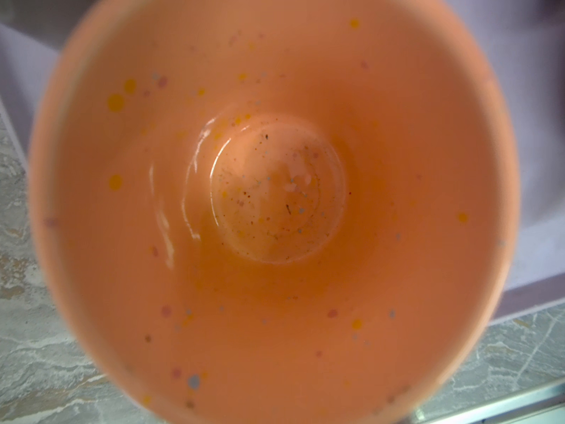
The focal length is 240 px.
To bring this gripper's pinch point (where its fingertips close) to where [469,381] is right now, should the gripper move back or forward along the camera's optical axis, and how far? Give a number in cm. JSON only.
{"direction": "forward", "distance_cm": 6.9}

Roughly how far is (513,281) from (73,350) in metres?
0.280

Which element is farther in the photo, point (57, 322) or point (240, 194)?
point (57, 322)

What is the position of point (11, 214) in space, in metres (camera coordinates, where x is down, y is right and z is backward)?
(0.001, -0.157, -0.137)

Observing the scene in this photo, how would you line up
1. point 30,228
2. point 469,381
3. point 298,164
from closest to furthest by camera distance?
1. point 298,164
2. point 30,228
3. point 469,381

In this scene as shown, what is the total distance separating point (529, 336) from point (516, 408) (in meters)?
0.052

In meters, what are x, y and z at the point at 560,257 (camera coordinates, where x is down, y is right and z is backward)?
(0.026, 0.172, -0.148)

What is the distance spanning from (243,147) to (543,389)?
0.821 ft

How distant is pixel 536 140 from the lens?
0.136m

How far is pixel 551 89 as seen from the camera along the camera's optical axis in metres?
0.132

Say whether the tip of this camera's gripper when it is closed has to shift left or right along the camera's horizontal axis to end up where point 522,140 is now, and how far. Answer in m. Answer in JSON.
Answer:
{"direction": "right", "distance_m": 0.139}

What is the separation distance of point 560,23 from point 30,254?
32.3 cm

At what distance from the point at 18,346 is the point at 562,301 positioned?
328 millimetres

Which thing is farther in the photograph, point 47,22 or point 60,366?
point 60,366

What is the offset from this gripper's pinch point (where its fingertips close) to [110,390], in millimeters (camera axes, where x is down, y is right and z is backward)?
(60, -111, -61)

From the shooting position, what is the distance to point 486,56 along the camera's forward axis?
128 mm

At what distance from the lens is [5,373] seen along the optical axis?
152mm

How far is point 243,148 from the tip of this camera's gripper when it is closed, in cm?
7.9

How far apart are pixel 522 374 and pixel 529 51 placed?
7.49 inches

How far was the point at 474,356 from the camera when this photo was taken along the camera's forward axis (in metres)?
0.161

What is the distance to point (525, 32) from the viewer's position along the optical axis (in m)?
0.127

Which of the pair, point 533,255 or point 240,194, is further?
point 533,255

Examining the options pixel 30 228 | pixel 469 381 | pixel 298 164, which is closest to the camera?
pixel 298 164

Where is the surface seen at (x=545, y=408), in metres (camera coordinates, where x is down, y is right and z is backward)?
(0.128, 0.183, -0.169)

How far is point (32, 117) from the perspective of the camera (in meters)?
0.124

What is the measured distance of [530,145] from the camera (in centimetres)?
13.7

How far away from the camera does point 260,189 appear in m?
0.113
